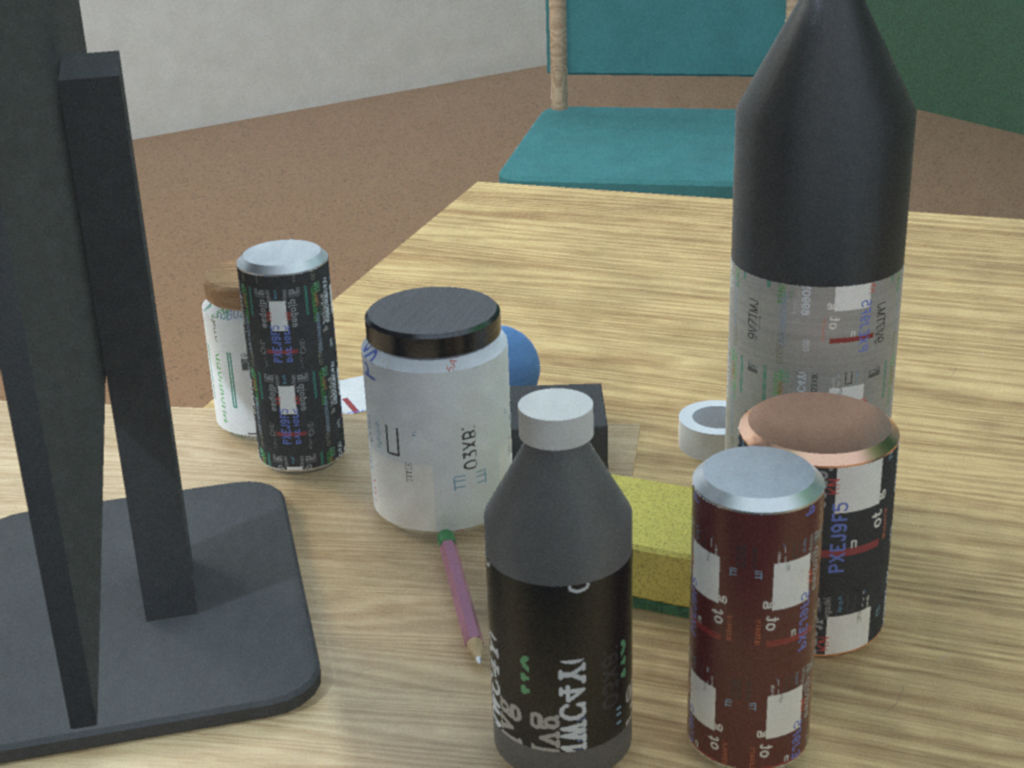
1. which one is more distant point (95, 594) or the jar located at (436, 406)
A) the jar located at (436, 406) B) point (95, 594)
A)
2. what depth is the can located at (753, 605) at
A) 58.5 centimeters B) 109.2 centimeters
A)
3. depth from camera for the pencil located at (461, 594)
A) 255.7 centimeters B) 73.9 centimeters C) 137.5 centimeters
B)
4. Is the bottle located at (560, 594) further back in the scene than point (232, 491)?
A) Yes B) No
B)
5. How far off is point (375, 42) from whoever took this picture?
A) 447.9 centimeters B) 289.8 centimeters
A)
6. How much is the distance from point (232, 491) to the can located at (753, 605)?
A) 17.5 centimeters B) 76.9 centimeters C) 8.4 centimeters D) 36.7 centimeters
D)
7. How far away from the viewer does point (70, 200) sit?
A) 61.4 centimeters B) 134.1 centimeters
A)
8. Does point (112, 584) lie farther from the camera than point (104, 23)?
A) Yes B) No
B)
